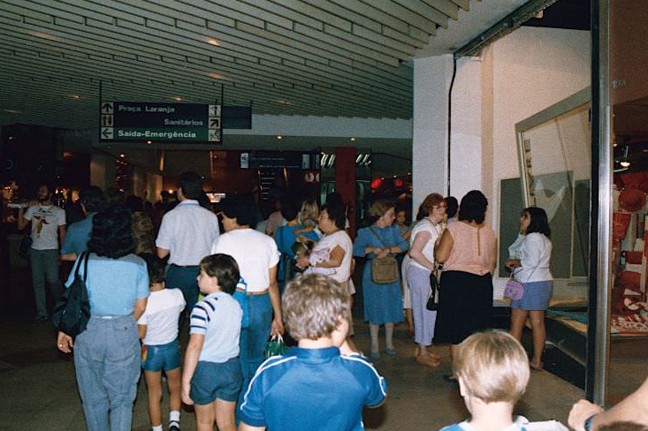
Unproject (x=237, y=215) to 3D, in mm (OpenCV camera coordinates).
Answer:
(-622, 3, 4142)

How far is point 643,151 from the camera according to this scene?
203 inches

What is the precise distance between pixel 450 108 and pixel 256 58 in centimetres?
267

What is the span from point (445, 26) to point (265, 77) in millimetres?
3246

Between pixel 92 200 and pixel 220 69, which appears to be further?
pixel 220 69

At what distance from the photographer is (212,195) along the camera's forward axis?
21753mm

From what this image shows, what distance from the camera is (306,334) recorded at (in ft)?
6.69

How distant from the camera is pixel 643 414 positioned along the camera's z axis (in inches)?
60.3

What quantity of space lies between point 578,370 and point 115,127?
24.6 ft

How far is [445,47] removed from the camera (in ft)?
24.1

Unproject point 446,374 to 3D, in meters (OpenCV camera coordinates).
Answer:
(1.21, 1.56, 5.69)

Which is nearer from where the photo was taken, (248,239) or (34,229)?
(248,239)

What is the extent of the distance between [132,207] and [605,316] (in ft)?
16.5

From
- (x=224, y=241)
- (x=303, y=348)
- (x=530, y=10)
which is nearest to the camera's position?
(x=303, y=348)

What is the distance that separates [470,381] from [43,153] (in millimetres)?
14628

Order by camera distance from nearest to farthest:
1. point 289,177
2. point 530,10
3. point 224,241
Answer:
point 224,241, point 530,10, point 289,177

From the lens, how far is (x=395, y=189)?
77.4 feet

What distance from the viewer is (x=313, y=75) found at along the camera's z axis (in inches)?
344

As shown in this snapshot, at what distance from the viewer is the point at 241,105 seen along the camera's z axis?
11.4m

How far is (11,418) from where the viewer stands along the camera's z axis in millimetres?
4403

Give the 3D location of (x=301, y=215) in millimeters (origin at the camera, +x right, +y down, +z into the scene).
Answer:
(-233, -5, 6097)

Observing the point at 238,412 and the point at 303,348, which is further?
the point at 238,412

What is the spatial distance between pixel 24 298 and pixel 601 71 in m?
9.22
